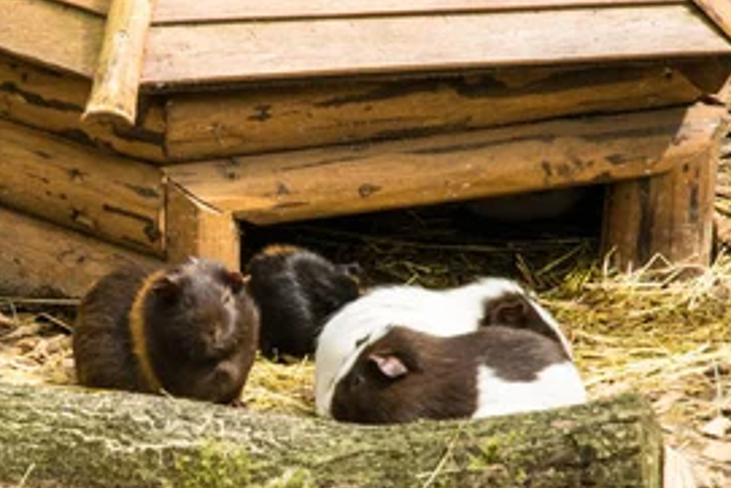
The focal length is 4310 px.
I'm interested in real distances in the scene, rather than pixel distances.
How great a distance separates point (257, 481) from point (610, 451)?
33.3 inches

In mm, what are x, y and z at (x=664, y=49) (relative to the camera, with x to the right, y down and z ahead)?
(869, -564, 12579)

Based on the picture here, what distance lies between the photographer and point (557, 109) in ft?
43.0

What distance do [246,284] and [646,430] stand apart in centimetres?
330

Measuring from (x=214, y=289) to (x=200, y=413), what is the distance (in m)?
2.04

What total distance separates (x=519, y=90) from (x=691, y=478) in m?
3.13

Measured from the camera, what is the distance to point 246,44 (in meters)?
12.0

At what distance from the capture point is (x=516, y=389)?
432 inches

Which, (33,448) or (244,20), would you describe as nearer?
(33,448)

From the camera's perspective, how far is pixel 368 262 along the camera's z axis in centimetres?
1447

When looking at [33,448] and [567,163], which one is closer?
[33,448]

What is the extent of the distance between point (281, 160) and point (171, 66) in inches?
34.7

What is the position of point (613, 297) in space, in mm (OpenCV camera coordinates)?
(771, 168, 13438)

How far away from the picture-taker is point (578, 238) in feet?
47.7

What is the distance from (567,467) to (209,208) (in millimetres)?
3498

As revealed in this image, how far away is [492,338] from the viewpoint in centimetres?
1126

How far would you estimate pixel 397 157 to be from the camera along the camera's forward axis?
1281cm

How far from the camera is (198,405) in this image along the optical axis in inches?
388

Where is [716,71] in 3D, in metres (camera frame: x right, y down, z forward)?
(1.07, -0.52, 13.16)

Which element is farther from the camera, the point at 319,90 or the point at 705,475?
the point at 319,90

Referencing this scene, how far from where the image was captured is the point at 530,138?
42.9 ft
